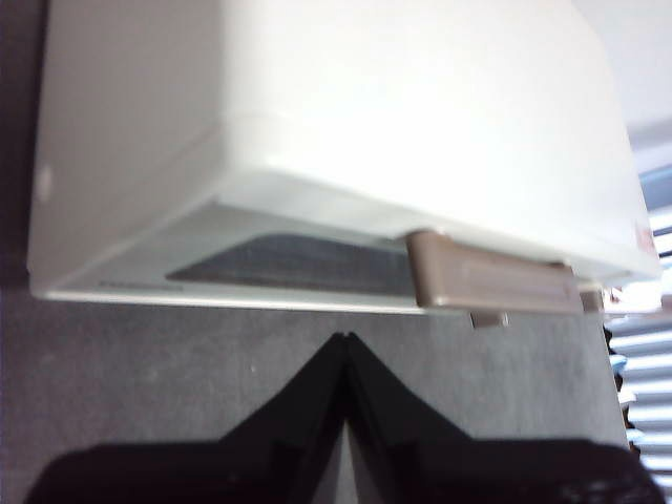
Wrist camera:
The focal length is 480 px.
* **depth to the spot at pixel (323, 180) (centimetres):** 12
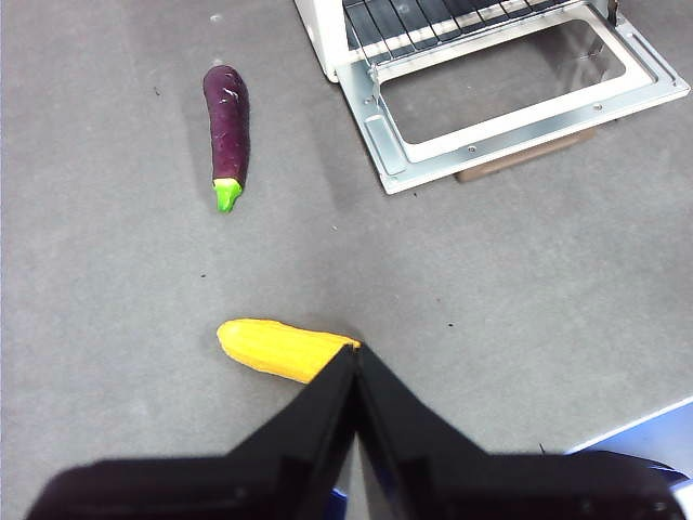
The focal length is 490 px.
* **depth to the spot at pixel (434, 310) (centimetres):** 43
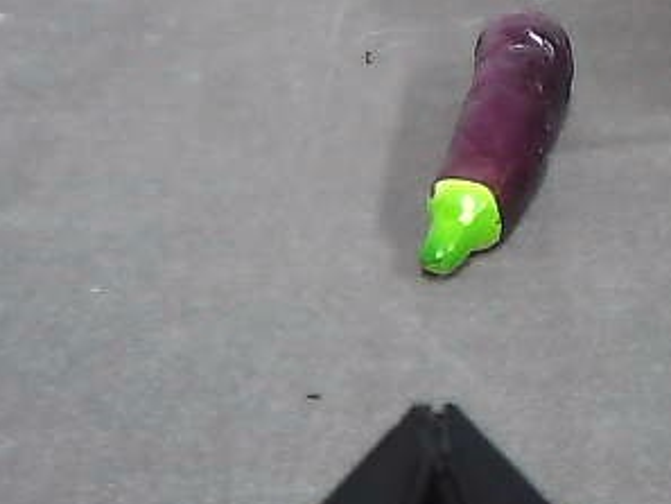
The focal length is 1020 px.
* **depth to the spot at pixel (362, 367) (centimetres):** 32
